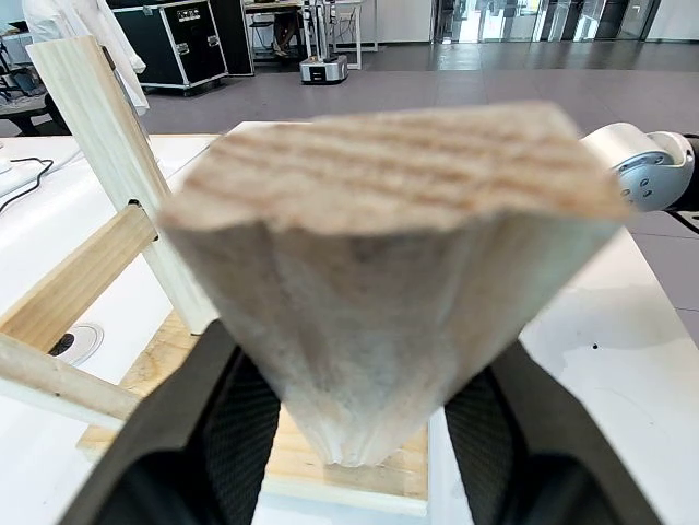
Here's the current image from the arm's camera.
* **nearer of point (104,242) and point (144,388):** point (104,242)
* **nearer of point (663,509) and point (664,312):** point (663,509)
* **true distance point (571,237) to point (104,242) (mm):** 207
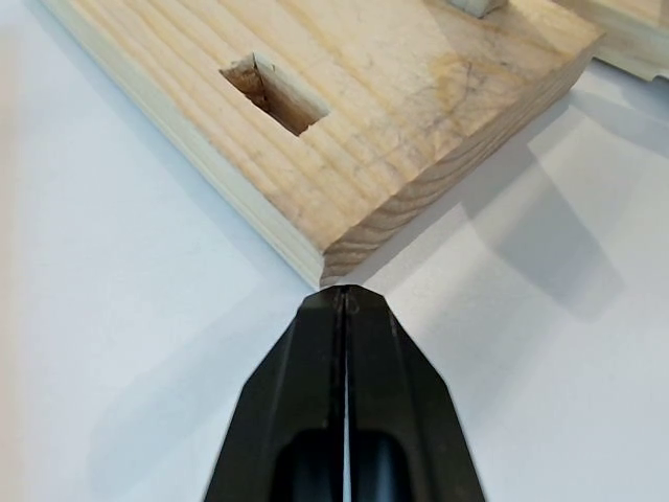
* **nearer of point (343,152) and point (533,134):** point (343,152)
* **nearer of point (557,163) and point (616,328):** point (616,328)
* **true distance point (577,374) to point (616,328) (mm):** 24
